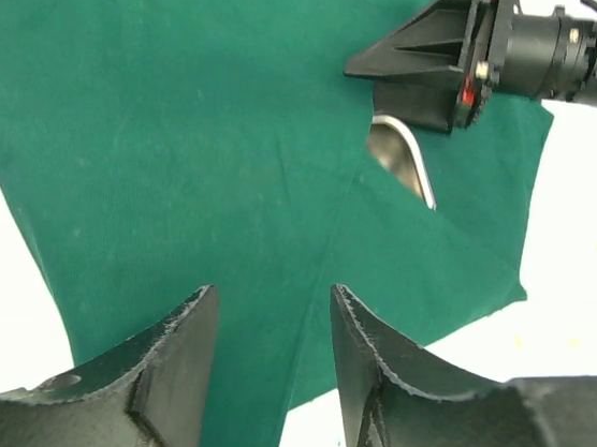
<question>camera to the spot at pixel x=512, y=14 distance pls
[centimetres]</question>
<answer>26.6 centimetres</answer>
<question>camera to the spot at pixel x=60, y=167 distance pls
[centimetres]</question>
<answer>22.8 centimetres</answer>
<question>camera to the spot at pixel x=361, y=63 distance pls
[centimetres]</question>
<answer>29.0 centimetres</answer>
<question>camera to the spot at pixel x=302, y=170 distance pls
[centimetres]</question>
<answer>28.0 centimetres</answer>
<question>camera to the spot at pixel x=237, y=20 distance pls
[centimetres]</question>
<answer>30.4 centimetres</answer>
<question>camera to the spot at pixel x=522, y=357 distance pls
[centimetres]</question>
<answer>40.3 centimetres</answer>
